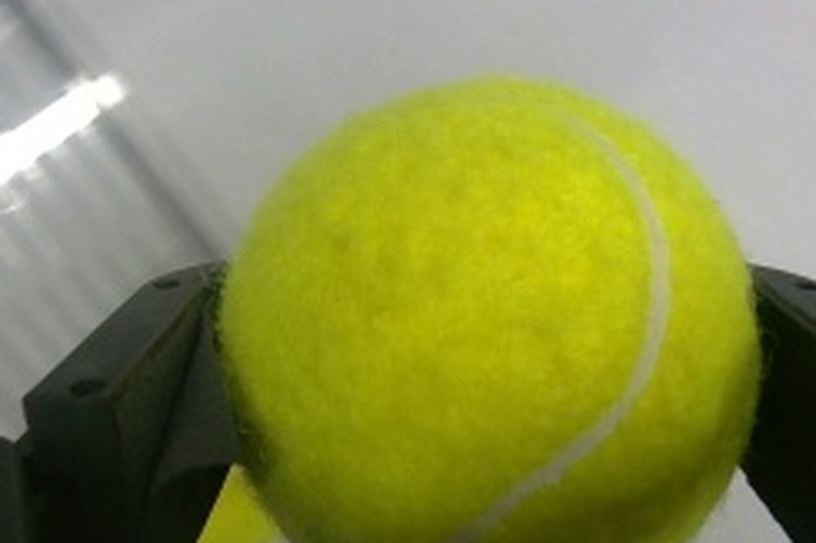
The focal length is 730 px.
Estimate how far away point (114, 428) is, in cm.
7.3
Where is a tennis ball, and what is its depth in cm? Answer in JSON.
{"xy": [491, 351], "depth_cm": 7.8}
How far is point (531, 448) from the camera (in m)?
0.078
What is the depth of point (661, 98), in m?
0.229
